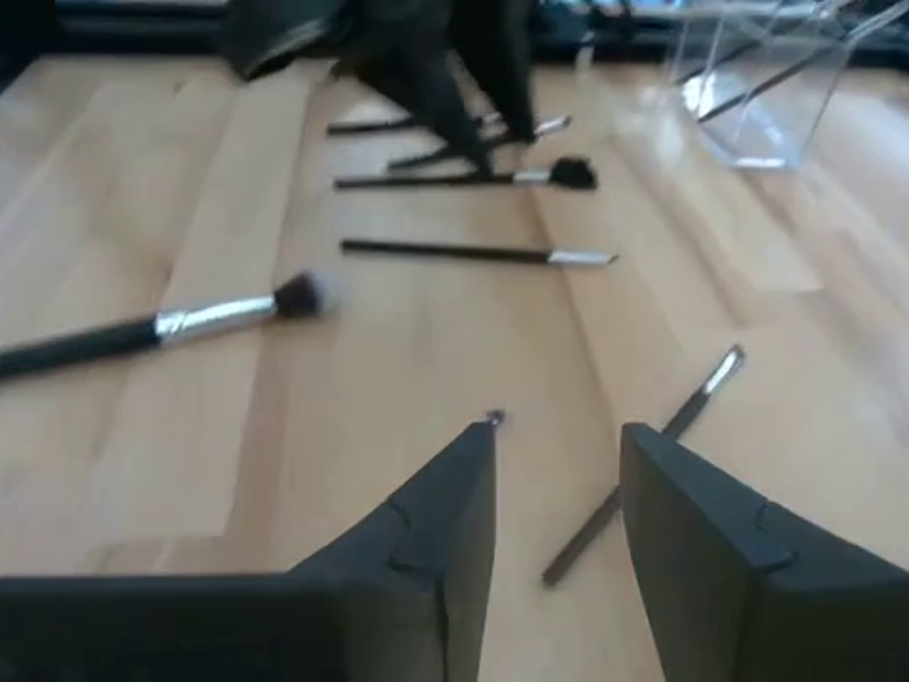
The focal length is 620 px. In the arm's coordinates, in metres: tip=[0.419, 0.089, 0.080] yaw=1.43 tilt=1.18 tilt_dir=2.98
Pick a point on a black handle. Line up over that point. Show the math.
Black handle: pixel (127, 338)
Where the gripper would land: (523, 658)
Error right in the image: about -0.155 m
Error up in the image: about 0.112 m
Image right, in the arm's axes = (cos(yaw), sin(yaw)) = (cos(1.43), sin(1.43)) = (0.140, 0.990)
Image up, in the arm's axes = (-sin(yaw), cos(yaw)) = (-0.990, 0.140)
Move = error right * image right + error up * image up = -0.155 * (0.140, 0.990) + 0.112 * (-0.990, 0.140) = (-0.133, -0.138) m
Goal = tip + move = (0.419, 0.089) + (-0.133, -0.138) = (0.286, -0.049) m
Distance to move = sqrt((-0.133)^2 + (-0.138)^2) = 0.192 m
Lined up to begin with (within 0.02 m)? 0.192 >= 0.02, so no
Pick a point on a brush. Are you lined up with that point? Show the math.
Brush: pixel (302, 300)
Where the gripper would land: (523, 658)
Error right in the image: about -0.094 m
Error up in the image: about 0.140 m
Image right, in the arm's axes = (cos(yaw), sin(yaw)) = (cos(1.43), sin(1.43)) = (0.140, 0.990)
Image up, in the arm's axes = (-sin(yaw), cos(yaw)) = (-0.990, 0.140)
Move = error right * image right + error up * image up = -0.094 * (0.140, 0.990) + 0.140 * (-0.990, 0.140) = (-0.152, -0.073) m
Goal = tip + move = (0.419, 0.089) + (-0.152, -0.073) = (0.267, 0.016) m
Distance to move = sqrt((-0.152)^2 + (-0.073)^2) = 0.169 m
Lined up (within 0.02 m)? 0.169 >= 0.02, so no
